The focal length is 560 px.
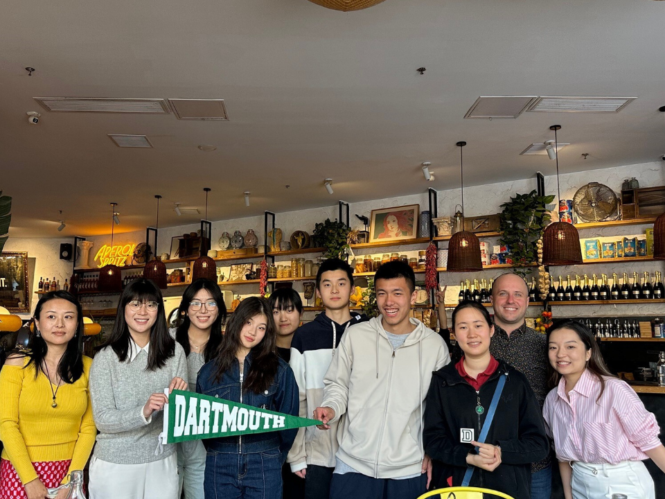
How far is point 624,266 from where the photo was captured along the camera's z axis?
7.04m

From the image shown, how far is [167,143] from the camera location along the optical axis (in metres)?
5.91

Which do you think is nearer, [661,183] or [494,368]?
[494,368]

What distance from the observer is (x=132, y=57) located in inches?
162

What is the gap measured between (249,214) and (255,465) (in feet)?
23.9

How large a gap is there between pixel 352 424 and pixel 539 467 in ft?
3.24

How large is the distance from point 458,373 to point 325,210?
21.3ft

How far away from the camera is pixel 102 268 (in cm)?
965

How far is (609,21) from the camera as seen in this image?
3.84 metres

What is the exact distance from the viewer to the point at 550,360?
9.78 ft

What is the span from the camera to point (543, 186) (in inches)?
293

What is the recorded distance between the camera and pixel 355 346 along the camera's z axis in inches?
113

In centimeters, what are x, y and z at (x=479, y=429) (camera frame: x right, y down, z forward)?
(64, 79, 252)

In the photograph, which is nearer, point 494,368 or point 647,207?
point 494,368

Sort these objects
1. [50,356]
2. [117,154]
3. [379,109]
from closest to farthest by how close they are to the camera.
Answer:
1. [50,356]
2. [379,109]
3. [117,154]

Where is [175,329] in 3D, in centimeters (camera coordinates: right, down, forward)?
(-92, 47, 322)

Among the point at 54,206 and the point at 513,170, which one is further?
the point at 54,206

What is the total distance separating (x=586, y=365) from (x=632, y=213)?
477 centimetres

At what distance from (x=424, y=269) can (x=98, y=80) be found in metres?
5.03

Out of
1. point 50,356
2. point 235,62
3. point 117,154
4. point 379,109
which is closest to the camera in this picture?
point 50,356

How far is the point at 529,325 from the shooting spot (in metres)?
7.03

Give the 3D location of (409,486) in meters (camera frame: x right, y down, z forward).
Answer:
(0.35, 1.08, 2.58)

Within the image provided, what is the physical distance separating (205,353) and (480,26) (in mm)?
2798
